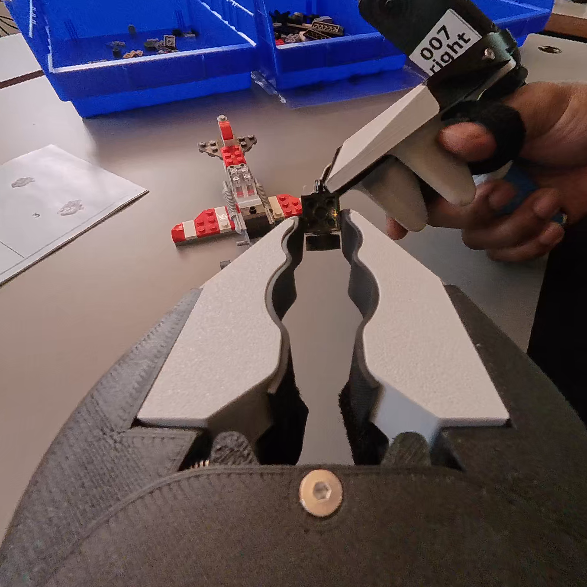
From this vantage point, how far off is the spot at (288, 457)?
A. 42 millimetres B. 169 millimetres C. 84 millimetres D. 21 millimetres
B.
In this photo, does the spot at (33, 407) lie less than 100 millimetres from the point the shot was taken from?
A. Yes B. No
B.
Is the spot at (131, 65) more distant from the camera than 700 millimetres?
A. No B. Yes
A.
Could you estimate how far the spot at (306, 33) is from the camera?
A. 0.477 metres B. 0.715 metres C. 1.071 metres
A.
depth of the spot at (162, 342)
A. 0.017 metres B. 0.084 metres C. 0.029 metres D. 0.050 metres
B.
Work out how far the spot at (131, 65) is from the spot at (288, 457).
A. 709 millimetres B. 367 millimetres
B.
